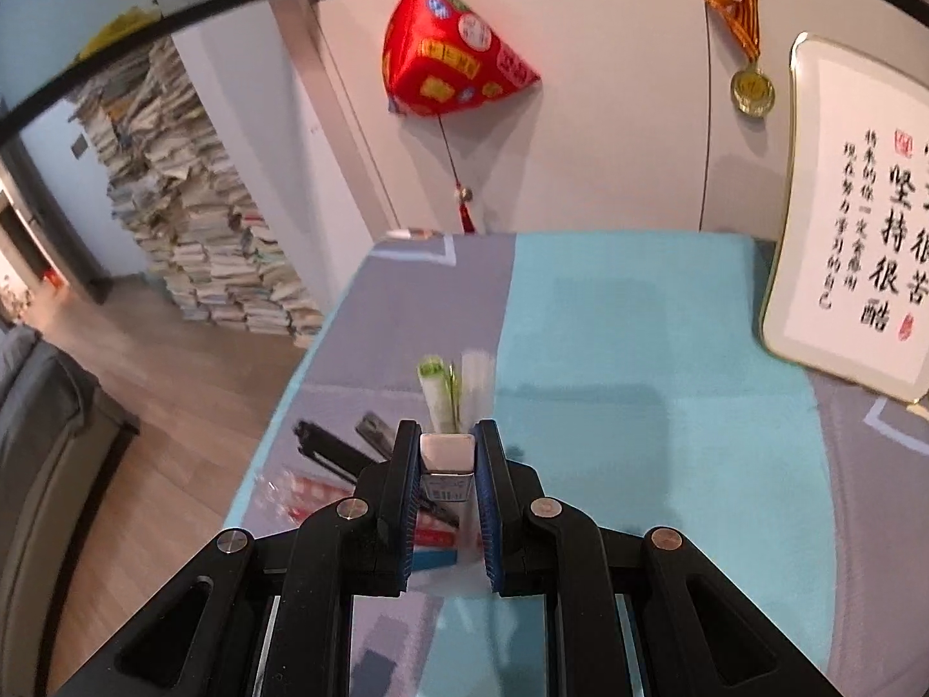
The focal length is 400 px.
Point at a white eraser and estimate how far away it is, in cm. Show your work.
Location: (444, 452)
Endpoints: (446, 472), (447, 433)
Size in the image = sqrt((447 - 446)**2 + (472 - 433)**2) = 39 px
True size ~ 1.2 cm
Distance = focal length * true size / size in the image = 400 * 1.2 / 39 = 12.3 cm
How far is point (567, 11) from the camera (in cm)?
34.5
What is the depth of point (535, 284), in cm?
33.8
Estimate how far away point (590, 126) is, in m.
0.459
